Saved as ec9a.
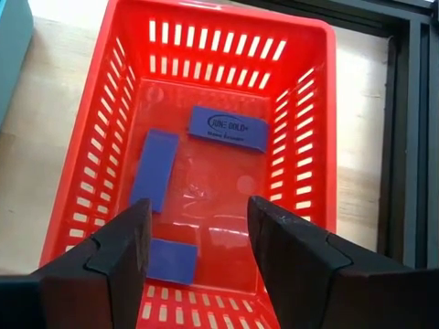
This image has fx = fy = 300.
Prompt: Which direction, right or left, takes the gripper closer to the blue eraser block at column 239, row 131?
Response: right

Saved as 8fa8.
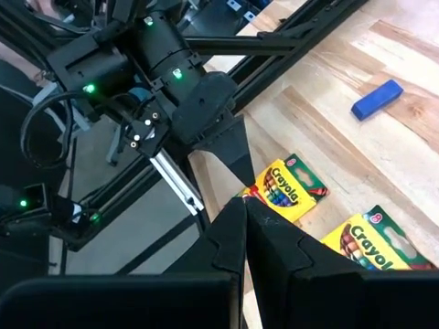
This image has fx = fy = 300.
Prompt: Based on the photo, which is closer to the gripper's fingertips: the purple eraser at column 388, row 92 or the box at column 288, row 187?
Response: box

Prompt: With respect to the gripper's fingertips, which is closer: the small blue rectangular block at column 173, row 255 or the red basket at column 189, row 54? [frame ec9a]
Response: small blue rectangular block

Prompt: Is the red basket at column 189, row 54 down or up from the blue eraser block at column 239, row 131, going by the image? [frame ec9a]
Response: up

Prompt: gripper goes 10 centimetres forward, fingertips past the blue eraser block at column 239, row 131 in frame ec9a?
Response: yes

